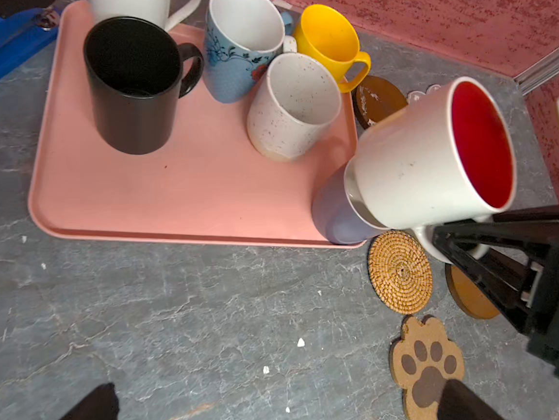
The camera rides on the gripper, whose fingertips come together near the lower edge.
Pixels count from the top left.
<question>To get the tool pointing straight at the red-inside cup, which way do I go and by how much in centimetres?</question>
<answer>Translate 15.4 cm to the right and 2.5 cm up.</answer>
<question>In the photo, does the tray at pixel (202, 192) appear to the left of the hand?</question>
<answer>Yep.</answer>
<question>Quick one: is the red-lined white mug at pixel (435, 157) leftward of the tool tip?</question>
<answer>Nope.</answer>
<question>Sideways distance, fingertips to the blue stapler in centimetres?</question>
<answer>25.5 cm to the left to line up with the blue stapler.</answer>
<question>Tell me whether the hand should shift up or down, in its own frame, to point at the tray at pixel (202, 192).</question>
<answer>In the gripper's frame, pointing straight at the tray at pixel (202, 192) requires the gripper to move down.</answer>
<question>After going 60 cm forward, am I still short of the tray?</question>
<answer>Nope.</answer>
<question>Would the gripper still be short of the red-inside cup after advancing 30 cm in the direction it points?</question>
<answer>Nope.</answer>
